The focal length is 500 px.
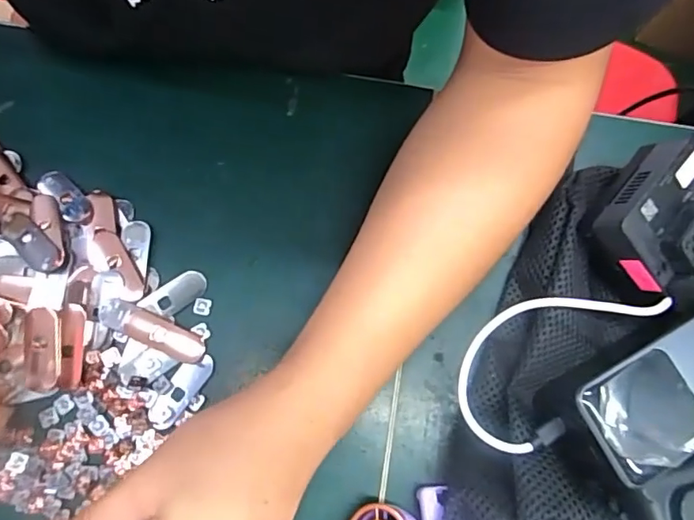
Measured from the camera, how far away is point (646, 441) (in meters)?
0.247

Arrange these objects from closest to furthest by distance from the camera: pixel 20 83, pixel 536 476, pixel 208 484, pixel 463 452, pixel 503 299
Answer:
pixel 208 484 → pixel 536 476 → pixel 463 452 → pixel 503 299 → pixel 20 83

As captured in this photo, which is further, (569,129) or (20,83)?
(20,83)

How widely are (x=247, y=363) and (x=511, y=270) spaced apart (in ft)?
0.584

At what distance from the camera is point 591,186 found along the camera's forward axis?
33.8 cm

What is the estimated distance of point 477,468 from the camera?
0.286 m

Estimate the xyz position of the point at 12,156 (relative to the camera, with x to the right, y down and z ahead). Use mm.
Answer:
(-226, -70, 341)

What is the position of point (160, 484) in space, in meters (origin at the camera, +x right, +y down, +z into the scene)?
(-0.085, 0.102, 0.229)

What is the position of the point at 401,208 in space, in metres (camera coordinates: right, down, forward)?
(0.029, -0.028, 0.274)

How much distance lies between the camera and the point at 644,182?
28.5 centimetres

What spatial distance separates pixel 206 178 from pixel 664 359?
0.292 m

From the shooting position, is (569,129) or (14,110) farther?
(14,110)

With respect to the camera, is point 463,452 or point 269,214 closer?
point 463,452

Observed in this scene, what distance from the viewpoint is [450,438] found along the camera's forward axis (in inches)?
11.94

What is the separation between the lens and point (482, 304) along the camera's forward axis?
0.328 meters

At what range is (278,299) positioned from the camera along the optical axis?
32.3cm

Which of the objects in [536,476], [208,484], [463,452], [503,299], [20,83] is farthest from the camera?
[20,83]

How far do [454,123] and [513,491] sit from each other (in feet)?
0.650

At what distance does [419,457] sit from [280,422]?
0.348ft

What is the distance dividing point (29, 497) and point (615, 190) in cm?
38.6

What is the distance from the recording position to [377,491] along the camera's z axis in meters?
0.297

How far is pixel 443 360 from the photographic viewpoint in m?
0.317

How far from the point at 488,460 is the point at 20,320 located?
0.290 meters
